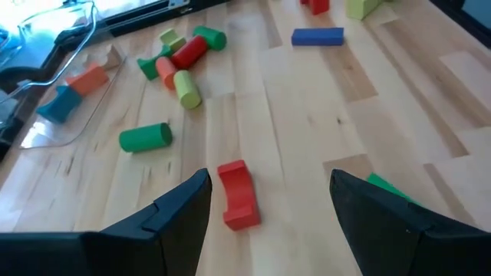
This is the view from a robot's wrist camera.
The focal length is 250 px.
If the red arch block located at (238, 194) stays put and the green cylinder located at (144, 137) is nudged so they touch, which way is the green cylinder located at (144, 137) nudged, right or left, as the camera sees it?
right
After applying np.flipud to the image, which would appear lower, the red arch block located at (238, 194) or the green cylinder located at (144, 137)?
the green cylinder
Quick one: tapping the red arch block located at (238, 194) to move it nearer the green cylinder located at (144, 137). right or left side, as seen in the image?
right
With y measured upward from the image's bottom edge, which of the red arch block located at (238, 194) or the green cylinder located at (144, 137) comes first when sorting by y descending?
the green cylinder
